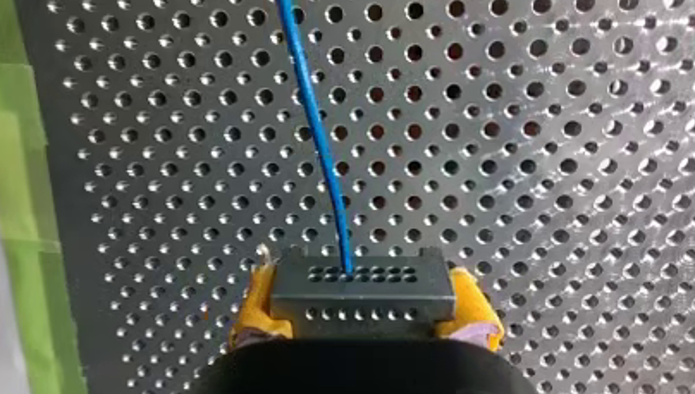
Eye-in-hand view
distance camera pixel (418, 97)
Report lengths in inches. 10.9
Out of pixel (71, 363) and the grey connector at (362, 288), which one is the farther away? pixel (71, 363)
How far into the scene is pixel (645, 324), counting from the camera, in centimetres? 29.6
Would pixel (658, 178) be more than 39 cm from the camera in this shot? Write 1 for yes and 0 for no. 0
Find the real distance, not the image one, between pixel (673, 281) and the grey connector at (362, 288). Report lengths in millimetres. 250
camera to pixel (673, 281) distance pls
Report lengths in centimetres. 28.6
